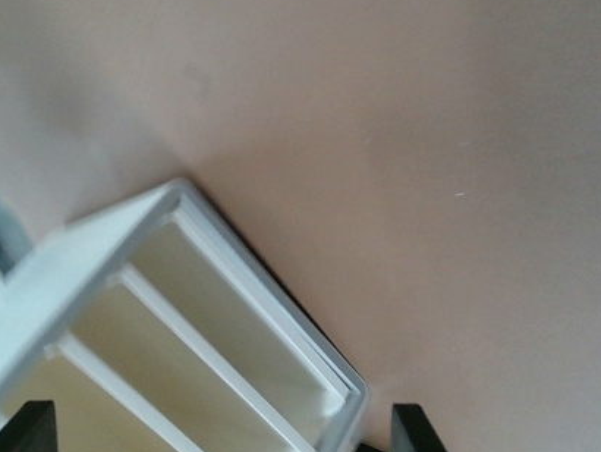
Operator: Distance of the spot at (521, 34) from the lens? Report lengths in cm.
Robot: ~24.0 centimetres.
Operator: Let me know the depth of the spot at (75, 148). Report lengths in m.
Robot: ~0.542 metres.
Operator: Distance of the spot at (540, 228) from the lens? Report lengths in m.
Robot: ~0.307 metres.
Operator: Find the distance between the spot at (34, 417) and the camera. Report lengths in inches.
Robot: ~5.3 inches.
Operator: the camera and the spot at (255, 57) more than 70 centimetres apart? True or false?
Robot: False.
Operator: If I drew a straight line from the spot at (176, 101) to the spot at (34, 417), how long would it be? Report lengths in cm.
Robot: ~29.9 centimetres.
